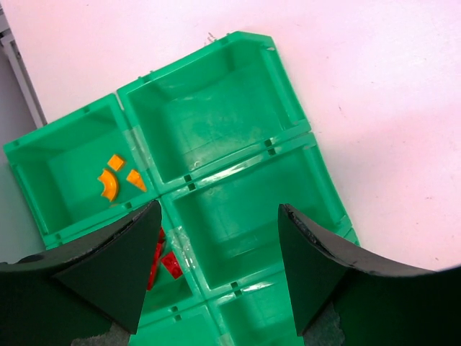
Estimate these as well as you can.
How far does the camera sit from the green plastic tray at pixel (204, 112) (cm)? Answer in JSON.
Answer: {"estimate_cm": 36.4}
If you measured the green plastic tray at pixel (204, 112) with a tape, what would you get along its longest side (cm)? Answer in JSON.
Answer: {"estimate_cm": 18.0}
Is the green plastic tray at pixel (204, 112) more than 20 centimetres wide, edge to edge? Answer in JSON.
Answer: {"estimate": false}
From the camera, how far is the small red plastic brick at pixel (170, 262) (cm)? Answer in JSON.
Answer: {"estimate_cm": 35.8}
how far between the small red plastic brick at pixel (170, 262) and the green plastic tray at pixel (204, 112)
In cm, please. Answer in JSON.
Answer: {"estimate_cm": 19.7}
